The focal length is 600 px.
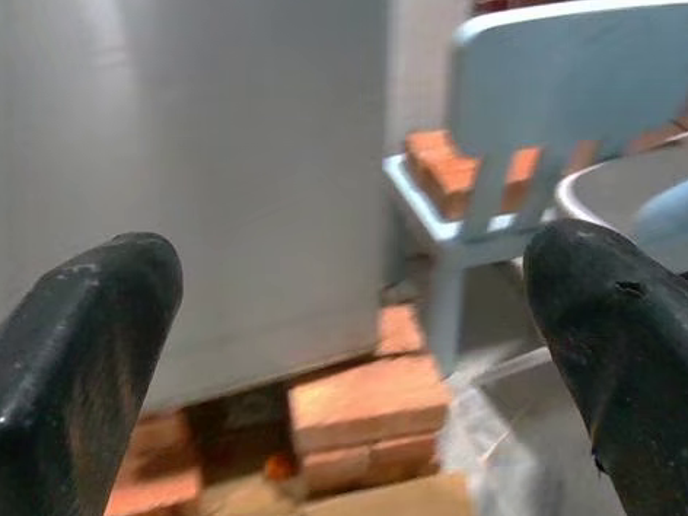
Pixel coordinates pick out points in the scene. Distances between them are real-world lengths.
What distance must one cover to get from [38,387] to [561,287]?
0.07 meters

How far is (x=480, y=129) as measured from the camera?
73.3 centimetres

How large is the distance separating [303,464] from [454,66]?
21.33 inches

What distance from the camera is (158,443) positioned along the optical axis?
85.2 centimetres

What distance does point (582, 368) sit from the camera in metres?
0.09

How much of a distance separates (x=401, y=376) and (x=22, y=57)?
0.59 m

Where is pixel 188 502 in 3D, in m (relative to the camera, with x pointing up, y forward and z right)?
(-0.336, 0.818, -0.214)

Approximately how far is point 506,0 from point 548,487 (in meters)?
0.77

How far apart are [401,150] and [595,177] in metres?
0.39

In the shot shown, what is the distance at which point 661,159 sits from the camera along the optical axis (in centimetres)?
84.3

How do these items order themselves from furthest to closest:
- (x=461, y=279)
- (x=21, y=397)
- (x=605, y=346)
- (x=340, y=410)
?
(x=461, y=279) > (x=340, y=410) > (x=605, y=346) > (x=21, y=397)

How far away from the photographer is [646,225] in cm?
63.4

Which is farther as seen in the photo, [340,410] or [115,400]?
[340,410]

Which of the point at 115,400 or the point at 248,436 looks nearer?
the point at 115,400

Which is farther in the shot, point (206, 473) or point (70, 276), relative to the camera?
point (206, 473)

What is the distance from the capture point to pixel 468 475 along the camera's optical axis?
914mm

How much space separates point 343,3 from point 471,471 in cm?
70.9

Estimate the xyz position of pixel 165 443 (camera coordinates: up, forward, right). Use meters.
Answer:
(-0.269, 0.856, -0.259)

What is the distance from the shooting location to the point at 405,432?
81.5cm

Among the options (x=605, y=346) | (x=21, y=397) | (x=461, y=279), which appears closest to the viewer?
(x=21, y=397)

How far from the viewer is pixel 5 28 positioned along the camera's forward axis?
430 mm

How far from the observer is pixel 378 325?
2.622ft

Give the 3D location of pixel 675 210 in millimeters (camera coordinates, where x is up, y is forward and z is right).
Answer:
(46, 584, 321)
